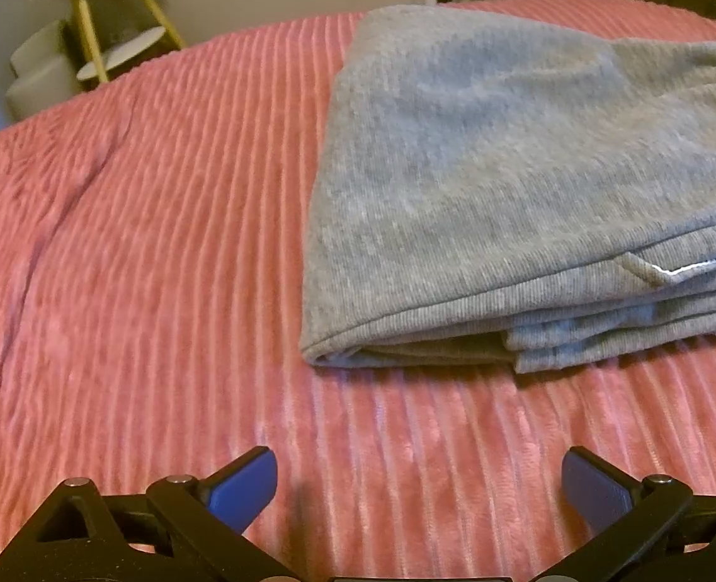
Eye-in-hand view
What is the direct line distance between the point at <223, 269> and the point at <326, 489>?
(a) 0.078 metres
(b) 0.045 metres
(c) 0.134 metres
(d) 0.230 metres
c
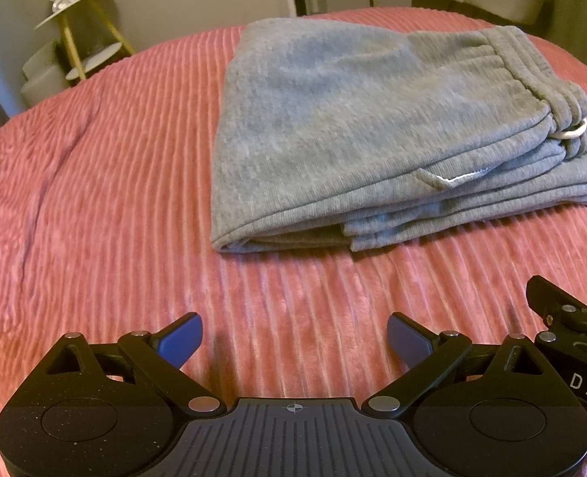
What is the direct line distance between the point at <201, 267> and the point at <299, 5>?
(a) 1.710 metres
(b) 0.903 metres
a
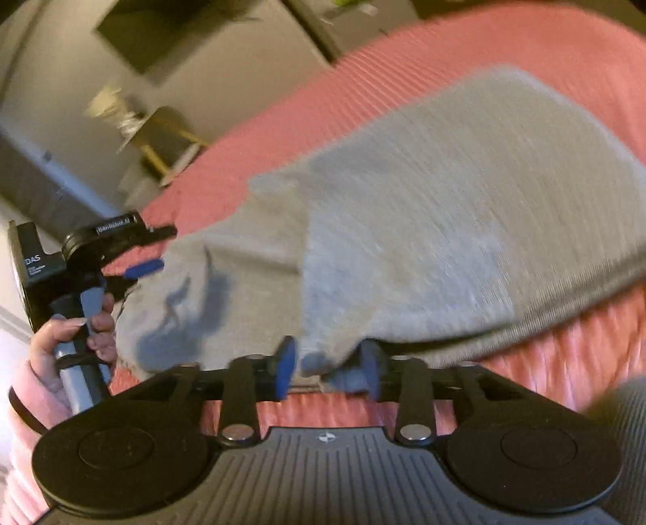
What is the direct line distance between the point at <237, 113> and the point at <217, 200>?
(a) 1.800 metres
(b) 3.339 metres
a
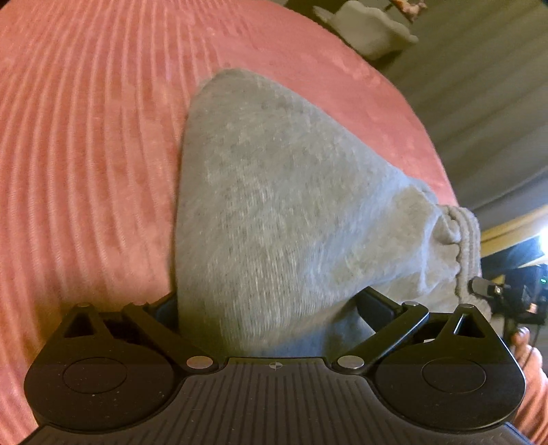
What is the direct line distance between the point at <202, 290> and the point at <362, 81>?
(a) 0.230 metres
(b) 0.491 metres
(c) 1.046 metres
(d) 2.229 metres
b
